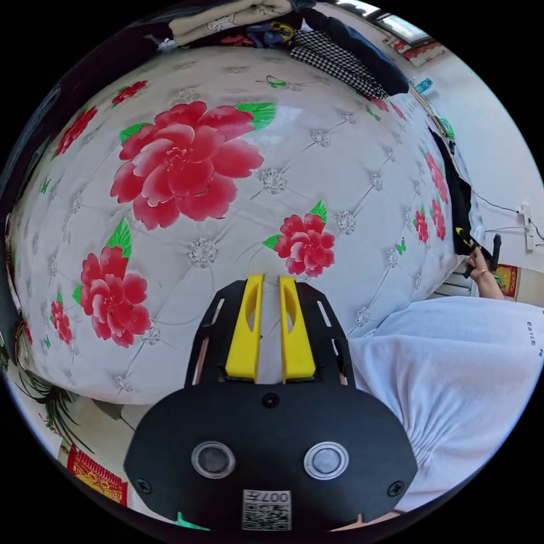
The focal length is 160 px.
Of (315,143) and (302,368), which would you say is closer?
(302,368)

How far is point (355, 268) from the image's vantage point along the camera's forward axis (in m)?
0.22

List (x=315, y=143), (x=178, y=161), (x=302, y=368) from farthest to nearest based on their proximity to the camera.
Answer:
(x=315, y=143)
(x=178, y=161)
(x=302, y=368)

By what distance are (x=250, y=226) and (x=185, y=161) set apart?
4.78 inches

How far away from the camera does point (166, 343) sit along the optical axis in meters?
0.16

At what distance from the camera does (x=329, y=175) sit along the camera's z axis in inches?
7.73

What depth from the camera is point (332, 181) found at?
0.20m

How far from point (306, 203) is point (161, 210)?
0.18 meters

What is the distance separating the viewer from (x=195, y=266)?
0.17 m

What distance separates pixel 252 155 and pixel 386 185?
25.0 centimetres

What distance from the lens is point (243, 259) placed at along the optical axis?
17.8 cm

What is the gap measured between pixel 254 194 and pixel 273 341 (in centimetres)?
18.3

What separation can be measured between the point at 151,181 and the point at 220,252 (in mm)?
132

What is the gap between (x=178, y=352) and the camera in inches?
6.54

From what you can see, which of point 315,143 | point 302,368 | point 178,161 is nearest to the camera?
point 302,368

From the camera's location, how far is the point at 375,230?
226mm

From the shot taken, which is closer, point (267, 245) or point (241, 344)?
point (241, 344)

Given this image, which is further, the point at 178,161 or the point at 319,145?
the point at 319,145

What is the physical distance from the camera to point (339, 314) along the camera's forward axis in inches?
8.58

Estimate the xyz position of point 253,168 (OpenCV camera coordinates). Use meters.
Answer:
(-0.026, -0.131, 0.169)

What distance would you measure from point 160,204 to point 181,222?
0.04 meters

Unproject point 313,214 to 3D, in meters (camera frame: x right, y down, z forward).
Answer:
(0.049, -0.079, 0.194)

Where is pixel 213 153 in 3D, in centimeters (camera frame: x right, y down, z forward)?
(-7.6, -15.1, 15.5)
